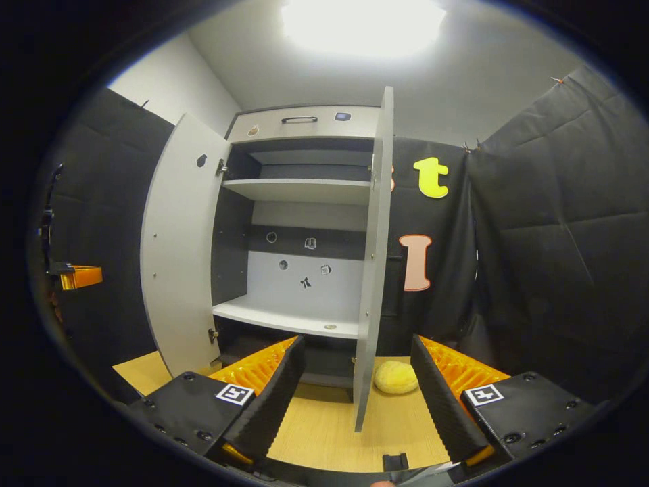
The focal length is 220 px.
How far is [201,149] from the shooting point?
0.510 m

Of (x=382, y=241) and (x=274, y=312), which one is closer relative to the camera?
(x=382, y=241)

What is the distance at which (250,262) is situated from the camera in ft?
2.843

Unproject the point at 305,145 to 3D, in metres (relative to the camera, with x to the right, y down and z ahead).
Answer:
(-0.076, -0.370, 0.663)

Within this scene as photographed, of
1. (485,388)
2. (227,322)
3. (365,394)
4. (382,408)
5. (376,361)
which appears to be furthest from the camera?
(376,361)

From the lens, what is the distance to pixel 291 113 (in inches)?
24.32

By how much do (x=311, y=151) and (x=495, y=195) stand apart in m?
0.812

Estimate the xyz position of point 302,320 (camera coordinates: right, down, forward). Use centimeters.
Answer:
(-7.7, 27.4, 65.0)

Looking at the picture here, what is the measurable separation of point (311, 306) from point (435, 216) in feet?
2.598

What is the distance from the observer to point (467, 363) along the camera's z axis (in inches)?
3.19

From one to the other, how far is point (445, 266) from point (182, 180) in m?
1.169

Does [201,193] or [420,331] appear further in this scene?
[420,331]

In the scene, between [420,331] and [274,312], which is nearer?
[274,312]

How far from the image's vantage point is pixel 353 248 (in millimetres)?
846

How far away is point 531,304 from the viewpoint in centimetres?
44.1

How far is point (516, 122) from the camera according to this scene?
523 millimetres

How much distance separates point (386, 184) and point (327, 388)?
757 millimetres

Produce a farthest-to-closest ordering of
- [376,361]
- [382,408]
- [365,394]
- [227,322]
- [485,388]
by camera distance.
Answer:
[376,361]
[227,322]
[382,408]
[365,394]
[485,388]

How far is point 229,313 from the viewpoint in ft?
1.940

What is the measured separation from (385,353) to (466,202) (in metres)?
1.031

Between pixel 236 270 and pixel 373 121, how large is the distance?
76.3 centimetres

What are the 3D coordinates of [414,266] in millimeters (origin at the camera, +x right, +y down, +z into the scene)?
(443, 131, 998)

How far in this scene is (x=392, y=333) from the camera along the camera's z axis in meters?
0.971
